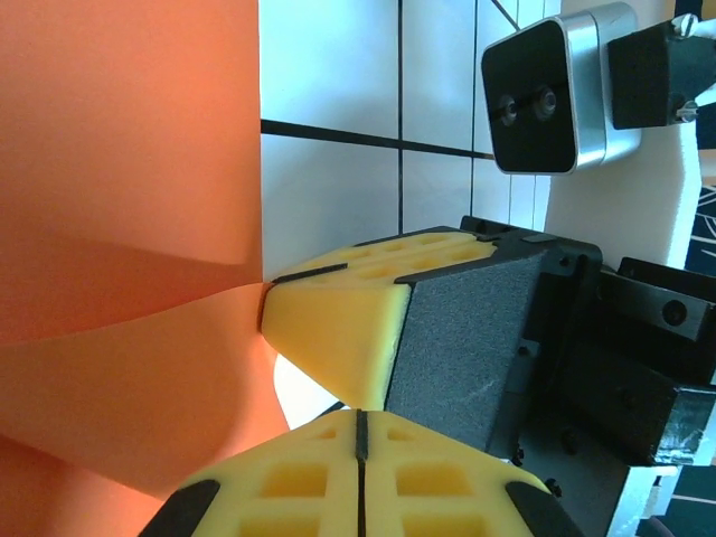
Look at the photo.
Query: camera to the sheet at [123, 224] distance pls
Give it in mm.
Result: 93 mm
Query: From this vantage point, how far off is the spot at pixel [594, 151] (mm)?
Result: 116 mm
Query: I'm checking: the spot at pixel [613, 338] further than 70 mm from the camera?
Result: yes
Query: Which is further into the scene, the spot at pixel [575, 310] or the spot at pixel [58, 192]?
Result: the spot at pixel [575, 310]
